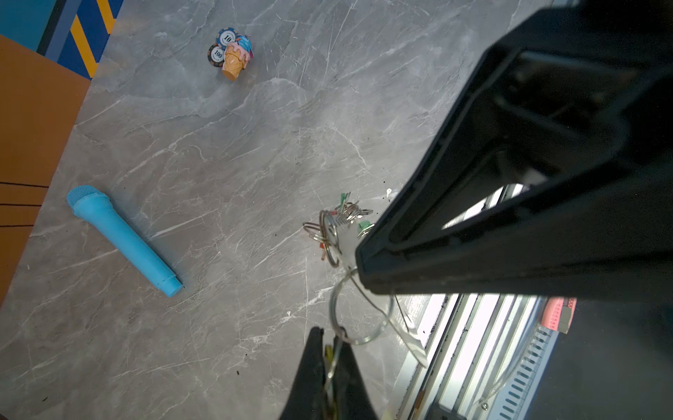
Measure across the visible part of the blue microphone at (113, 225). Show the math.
True size ~ 23.3 cm
Edges: (73, 189), (182, 287)
Size in pixels = sqrt((182 - 73)**2 + (287 - 189)**2) = 147 px
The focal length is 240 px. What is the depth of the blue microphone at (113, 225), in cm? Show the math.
Distance from the camera = focal length * true size / size in pixels = 240 * 23.3 / 147 = 38.0 cm
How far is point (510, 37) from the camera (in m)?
0.07
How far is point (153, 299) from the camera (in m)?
0.41
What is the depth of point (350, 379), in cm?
6.7
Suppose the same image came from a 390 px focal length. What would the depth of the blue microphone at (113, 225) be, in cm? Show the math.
Distance from the camera = focal length * true size / size in pixels = 390 * 23.3 / 147 = 61.8 cm
